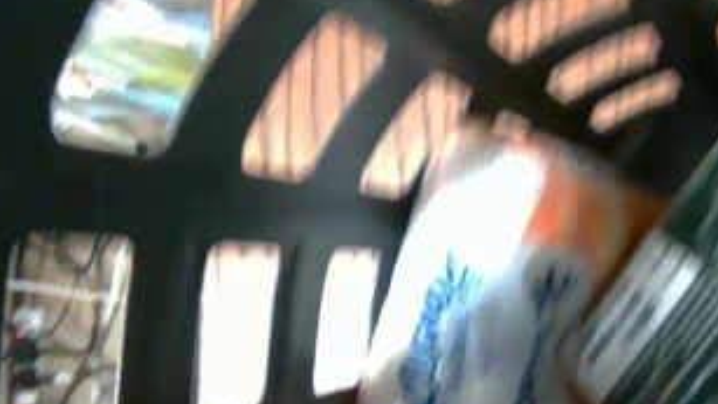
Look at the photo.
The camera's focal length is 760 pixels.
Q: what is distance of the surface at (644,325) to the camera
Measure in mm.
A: 105 mm
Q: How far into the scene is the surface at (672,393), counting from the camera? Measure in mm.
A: 102 mm
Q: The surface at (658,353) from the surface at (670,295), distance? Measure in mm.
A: 9 mm
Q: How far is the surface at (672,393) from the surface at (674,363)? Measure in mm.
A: 4 mm
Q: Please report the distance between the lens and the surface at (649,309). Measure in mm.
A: 105 mm
